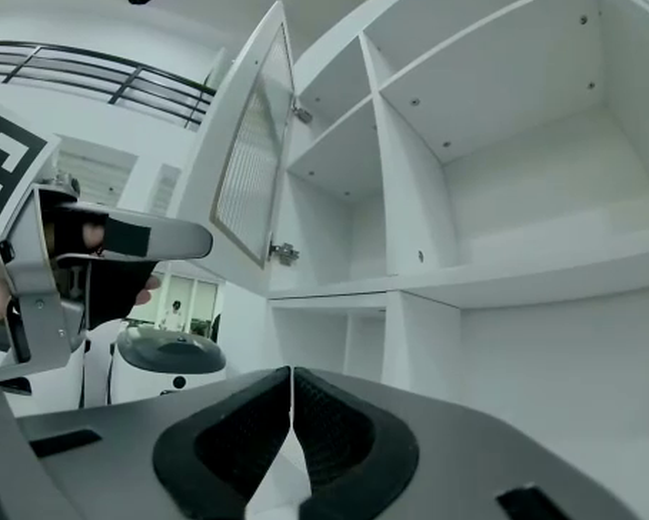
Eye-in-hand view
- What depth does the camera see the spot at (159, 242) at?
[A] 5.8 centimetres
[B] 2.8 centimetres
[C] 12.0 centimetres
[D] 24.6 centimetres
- C
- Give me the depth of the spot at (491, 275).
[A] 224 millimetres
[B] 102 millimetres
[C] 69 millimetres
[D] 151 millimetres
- D
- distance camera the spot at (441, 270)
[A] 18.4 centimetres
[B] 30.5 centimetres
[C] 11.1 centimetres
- A
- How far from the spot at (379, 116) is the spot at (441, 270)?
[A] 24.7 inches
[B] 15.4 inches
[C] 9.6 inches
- C
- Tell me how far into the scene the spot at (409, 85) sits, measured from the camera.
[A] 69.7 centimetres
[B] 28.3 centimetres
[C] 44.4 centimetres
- B
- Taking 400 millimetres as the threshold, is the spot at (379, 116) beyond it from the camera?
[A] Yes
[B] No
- B
